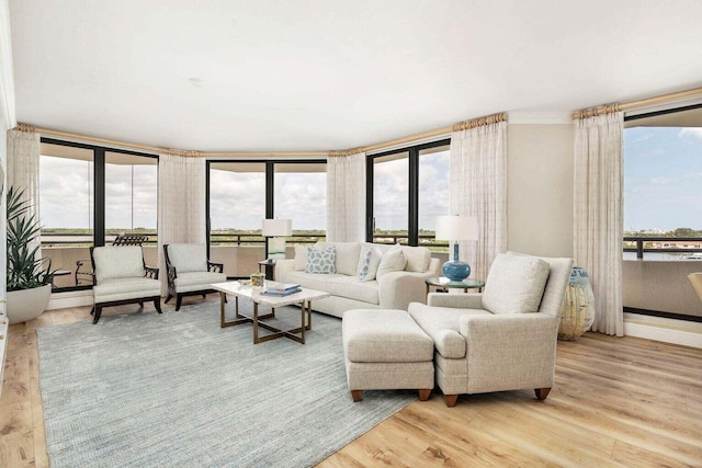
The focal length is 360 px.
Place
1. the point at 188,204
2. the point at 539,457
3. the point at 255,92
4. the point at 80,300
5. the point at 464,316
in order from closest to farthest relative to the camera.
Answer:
the point at 539,457, the point at 464,316, the point at 255,92, the point at 80,300, the point at 188,204

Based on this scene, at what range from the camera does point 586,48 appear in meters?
2.66

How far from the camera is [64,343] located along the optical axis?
11.2ft

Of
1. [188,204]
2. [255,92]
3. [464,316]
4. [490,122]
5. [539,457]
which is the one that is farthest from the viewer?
[188,204]

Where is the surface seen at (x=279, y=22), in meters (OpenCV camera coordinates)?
(-0.47, -1.39, 2.34)

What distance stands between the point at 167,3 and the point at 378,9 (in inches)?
50.2

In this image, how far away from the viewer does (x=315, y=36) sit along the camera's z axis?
2514mm

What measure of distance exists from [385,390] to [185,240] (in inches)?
192

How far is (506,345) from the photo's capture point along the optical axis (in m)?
2.21

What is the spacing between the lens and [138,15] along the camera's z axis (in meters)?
2.26

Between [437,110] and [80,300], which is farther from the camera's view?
[80,300]

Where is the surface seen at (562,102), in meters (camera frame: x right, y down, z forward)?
(2.25, -1.40, 3.80)

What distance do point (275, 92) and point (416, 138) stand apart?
235 centimetres

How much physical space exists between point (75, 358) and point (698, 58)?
18.5 feet

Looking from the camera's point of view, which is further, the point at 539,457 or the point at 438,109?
the point at 438,109

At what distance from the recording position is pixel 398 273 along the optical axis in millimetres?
3938

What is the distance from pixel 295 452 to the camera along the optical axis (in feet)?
5.75

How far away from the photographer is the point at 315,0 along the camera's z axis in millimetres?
2121

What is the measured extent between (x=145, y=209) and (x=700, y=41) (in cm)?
714

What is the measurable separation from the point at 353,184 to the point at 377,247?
4.97 feet

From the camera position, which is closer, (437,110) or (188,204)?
(437,110)

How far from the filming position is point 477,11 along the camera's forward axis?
221cm

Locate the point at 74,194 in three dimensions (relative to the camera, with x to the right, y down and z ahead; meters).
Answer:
(-4.29, -0.61, 5.52)
